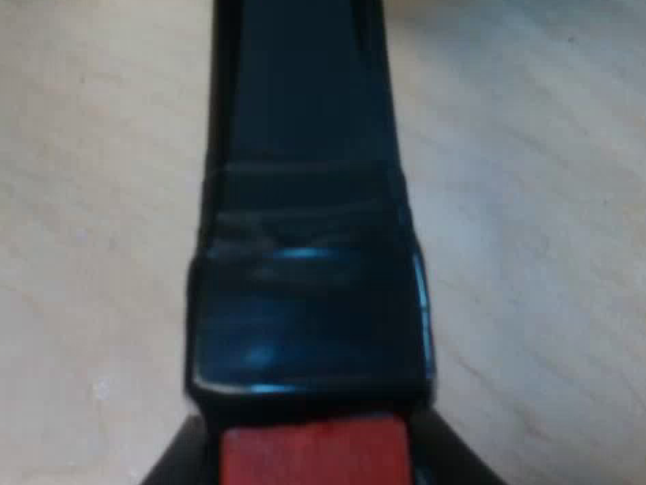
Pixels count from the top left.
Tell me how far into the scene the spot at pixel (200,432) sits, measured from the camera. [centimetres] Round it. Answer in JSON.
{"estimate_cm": 9}

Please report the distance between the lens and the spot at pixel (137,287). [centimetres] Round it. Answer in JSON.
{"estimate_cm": 21}

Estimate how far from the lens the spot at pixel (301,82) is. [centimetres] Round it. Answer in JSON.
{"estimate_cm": 10}

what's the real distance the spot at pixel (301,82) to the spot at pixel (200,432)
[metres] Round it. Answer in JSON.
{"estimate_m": 0.04}

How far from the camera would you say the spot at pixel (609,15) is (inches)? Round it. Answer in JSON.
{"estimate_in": 9}

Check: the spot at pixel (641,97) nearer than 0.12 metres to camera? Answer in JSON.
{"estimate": false}

